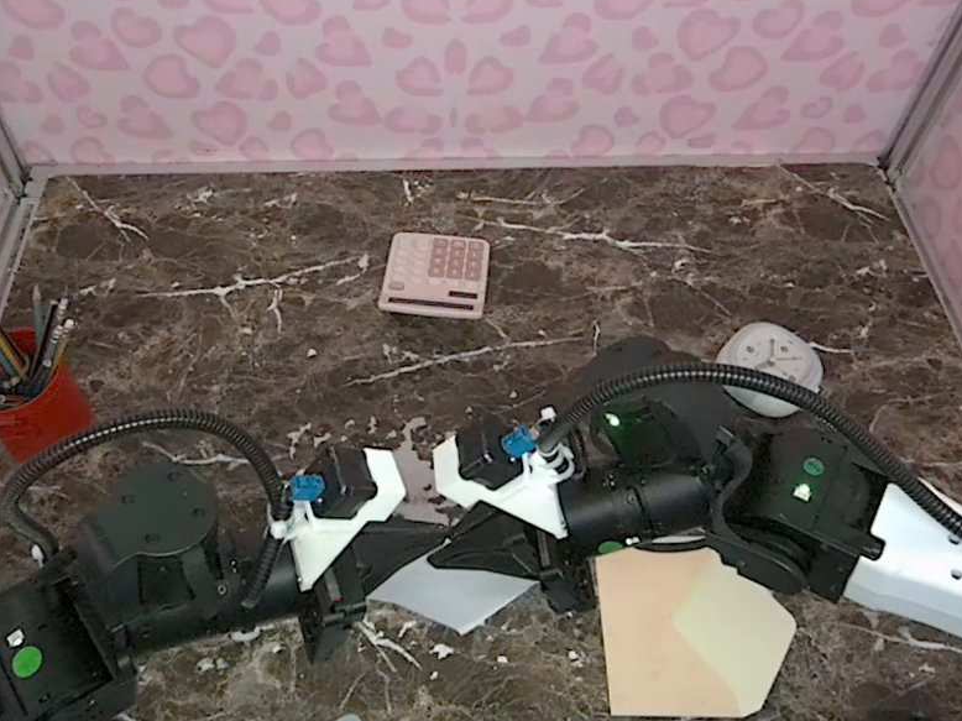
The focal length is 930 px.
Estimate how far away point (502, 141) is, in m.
1.246
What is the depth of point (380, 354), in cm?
104.7
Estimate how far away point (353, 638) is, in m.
0.849
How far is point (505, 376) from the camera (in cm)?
102.8
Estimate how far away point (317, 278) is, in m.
1.119
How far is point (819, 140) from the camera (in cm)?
125.4
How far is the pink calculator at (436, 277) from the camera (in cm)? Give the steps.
Physical size: about 13.0 cm
Endpoints: (381, 277), (491, 277)
Apparent size = 491 - 381 = 110 px
Depth = focal length * physical size / apparent size = 930 * 13.0 / 110 = 109.9 cm
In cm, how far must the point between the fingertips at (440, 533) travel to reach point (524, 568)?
6.1
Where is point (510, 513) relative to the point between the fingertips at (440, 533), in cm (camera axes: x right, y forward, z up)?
3.9, -6.0, 3.0
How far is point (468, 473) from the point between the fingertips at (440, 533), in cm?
10.0
